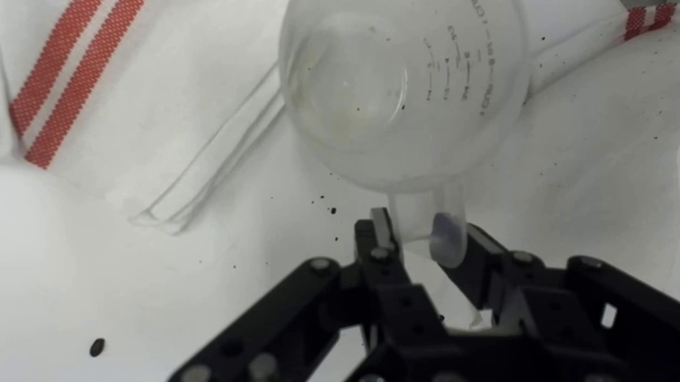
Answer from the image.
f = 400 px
The 3D distance between the spot at 249,370 and the spot at 78,92 comes to 0.173 m.
In this image, the spot at 355,269 is behind the spot at 249,370 by roughly 0.046 m.
A string stretched from the spot at 188,196 to the spot at 355,269 would measure 0.113 m.
The spot at 355,46 appears at a camera distance of 0.201 m.
The camera sees the spot at 78,92 at a depth of 0.192 m.
A string stretched from the spot at 73,11 to the spot at 355,46 would measure 0.129 m.
